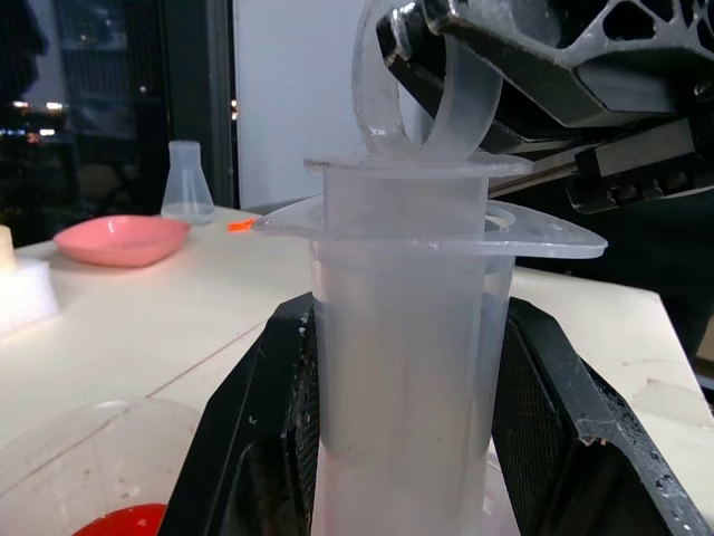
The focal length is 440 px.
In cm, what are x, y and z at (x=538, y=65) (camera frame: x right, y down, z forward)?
(2.6, -2.9, 6.2)

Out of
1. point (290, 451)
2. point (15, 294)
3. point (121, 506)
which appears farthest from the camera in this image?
point (15, 294)

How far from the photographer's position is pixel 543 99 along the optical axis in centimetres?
6.8

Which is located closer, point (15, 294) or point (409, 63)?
point (409, 63)

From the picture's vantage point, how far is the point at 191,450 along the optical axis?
61mm

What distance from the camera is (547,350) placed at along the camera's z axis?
0.07m

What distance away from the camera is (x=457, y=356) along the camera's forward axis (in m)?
0.07

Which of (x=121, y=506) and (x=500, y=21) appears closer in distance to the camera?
(x=500, y=21)

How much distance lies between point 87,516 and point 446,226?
0.25 m

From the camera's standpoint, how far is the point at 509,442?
7.7 centimetres

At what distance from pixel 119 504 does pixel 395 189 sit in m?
0.25

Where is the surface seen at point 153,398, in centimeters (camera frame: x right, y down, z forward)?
(-15.6, 9.7, 33.2)

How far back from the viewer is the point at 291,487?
6.3 cm

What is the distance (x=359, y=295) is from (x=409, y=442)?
2.8cm

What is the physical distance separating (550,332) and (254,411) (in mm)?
50

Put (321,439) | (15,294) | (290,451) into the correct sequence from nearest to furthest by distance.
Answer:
1. (290,451)
2. (321,439)
3. (15,294)

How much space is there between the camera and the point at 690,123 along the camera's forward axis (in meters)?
0.09

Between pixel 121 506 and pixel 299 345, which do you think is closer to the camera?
pixel 299 345

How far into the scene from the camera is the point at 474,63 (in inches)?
2.54

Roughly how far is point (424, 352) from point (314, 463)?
0.091 feet

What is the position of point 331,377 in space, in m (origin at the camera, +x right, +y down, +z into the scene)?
(-0.005, 0.020, 0.081)

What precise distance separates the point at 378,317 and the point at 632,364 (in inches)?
17.44

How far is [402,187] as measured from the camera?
0.07m
